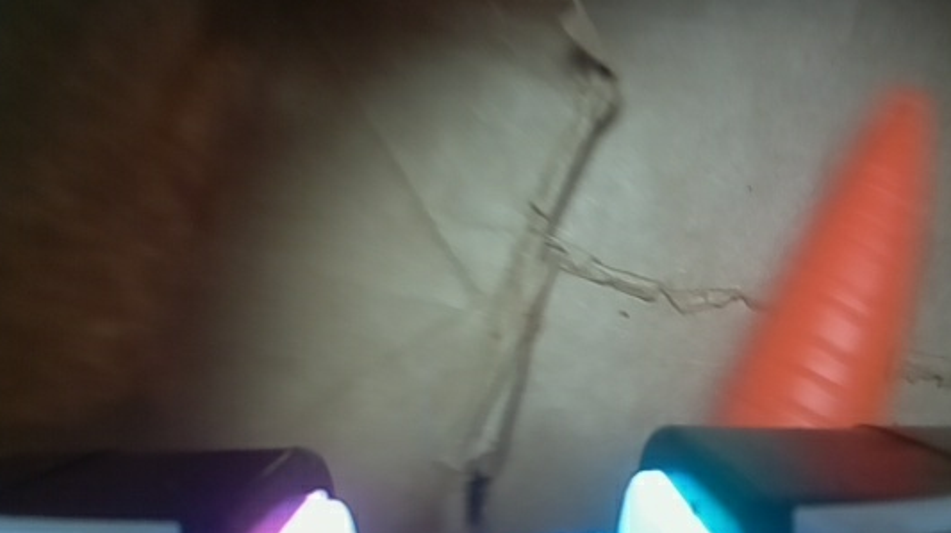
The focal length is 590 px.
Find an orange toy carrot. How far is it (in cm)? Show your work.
Location: (835, 289)
Edge pixels: (795, 246), (911, 302)
Size in the image = sqrt((911 - 795)^2 + (302 - 246)^2) = 129 px
Physical size: about 2.6 cm
Depth = focal length * physical size / size in the image = 590 * 2.6 / 129 = 11.9 cm
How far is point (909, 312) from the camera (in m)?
0.117
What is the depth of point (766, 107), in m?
0.127
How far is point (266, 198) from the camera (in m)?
0.153
